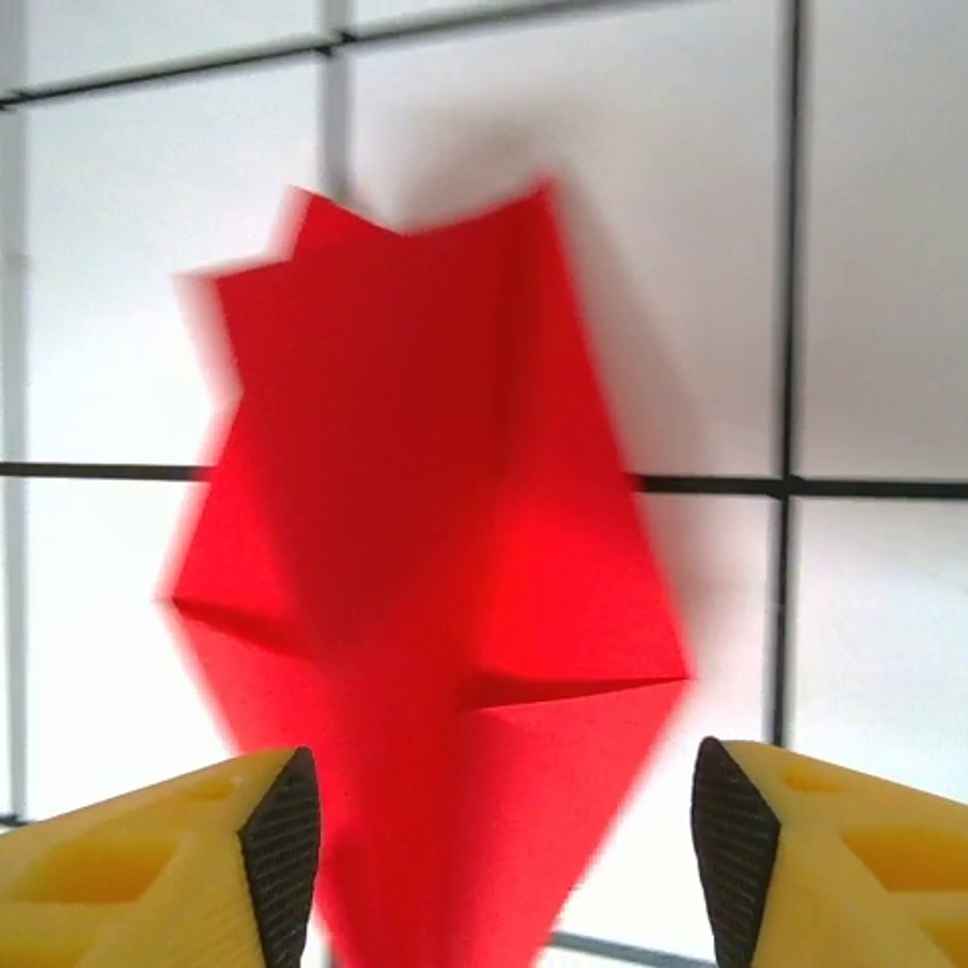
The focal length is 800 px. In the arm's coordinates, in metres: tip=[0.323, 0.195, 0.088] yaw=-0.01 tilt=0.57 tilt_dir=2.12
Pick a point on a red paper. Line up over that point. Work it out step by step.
Red paper: pixel (418, 593)
Spot straight below the gripper: (608, 674)
Gap right in the picture ≈ -0.036 m
Gap up in the picture ≈ 0.016 m
Picture right, in the arm's axes = (cos(yaw), sin(yaw)) = (cos(-0.01), sin(-0.01)) = (1.000, -0.010)
Picture up, in the arm's axes = (-sin(yaw), cos(yaw)) = (0.010, 1.000)
Move = gap right · picture right + gap up · picture up = -0.036 · (1.000, -0.010) + 0.016 · (0.010, 1.000) = (-0.036, 0.016) m
New position = tip + move = (0.323, 0.195) + (-0.036, 0.016) = (0.287, 0.211) m
Distance to move = √((-0.036)² + 0.016²) = 0.039 m
Already lined up (within 0.02 m)? 0.039 ≥ 0.02, so no
